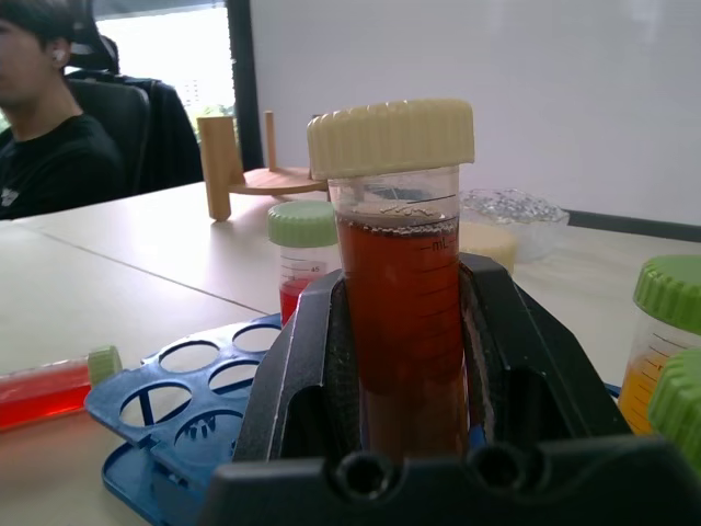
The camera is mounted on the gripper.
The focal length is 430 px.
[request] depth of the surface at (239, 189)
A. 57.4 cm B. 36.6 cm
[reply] A.
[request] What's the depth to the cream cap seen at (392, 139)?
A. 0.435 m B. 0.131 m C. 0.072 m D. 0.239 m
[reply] C.
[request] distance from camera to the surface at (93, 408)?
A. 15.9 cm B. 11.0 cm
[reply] A.
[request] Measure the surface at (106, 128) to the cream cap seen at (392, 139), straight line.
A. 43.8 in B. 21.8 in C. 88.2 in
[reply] A.
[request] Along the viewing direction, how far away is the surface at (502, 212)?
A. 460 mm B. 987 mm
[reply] A.
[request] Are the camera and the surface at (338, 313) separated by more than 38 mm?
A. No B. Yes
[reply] B.
